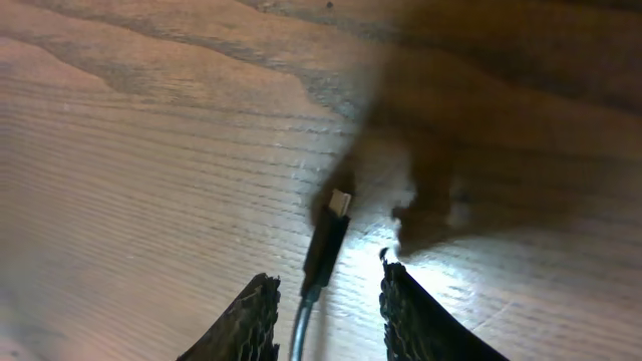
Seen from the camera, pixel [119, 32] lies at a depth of 4.3 in.
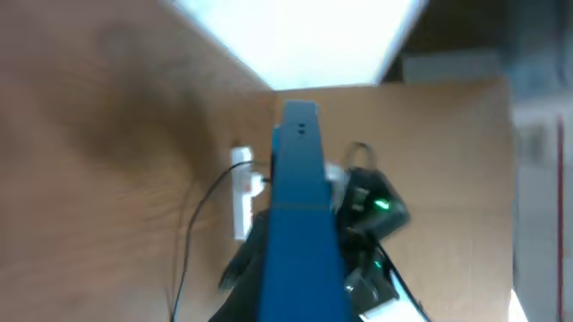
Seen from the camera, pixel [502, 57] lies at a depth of 115.5 in.
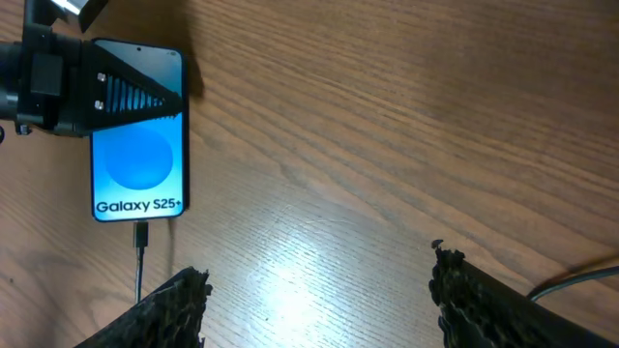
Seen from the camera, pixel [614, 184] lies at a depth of 8.2 in.
